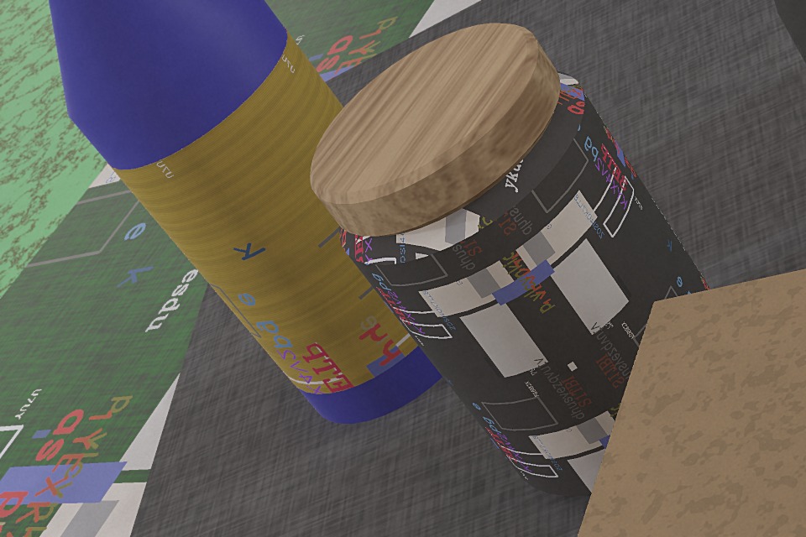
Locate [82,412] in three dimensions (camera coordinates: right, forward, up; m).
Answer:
(-0.130, 0.668, -0.059)

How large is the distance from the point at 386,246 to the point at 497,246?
29 mm

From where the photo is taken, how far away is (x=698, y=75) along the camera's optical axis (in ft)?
1.921

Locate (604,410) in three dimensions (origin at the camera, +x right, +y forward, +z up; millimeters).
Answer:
(52, 420, -36)

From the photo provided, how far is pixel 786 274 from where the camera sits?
36.9 centimetres

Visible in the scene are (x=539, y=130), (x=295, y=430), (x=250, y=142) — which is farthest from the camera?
(x=295, y=430)

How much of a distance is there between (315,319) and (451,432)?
5.5 centimetres

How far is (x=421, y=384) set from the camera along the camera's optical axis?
53.1 cm

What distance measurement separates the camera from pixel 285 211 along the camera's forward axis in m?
0.495

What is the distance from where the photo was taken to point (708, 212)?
51.8 cm

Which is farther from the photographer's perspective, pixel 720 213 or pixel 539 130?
pixel 720 213

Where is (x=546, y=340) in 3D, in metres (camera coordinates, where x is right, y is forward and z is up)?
(0.036, 0.408, -0.018)

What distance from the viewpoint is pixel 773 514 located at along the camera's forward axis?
1.037 ft

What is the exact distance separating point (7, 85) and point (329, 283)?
11.121 ft

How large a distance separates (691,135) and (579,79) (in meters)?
0.087

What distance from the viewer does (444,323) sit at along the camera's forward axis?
16.17 inches

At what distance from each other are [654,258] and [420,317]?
62 millimetres

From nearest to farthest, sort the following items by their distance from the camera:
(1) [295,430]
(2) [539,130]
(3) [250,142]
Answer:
1. (2) [539,130]
2. (3) [250,142]
3. (1) [295,430]

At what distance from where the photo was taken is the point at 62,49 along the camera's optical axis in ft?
1.591

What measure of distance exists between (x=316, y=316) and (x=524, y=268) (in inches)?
5.15

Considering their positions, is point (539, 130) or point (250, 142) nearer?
point (539, 130)

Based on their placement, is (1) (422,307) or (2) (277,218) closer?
(1) (422,307)

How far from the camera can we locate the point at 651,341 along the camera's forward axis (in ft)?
1.243
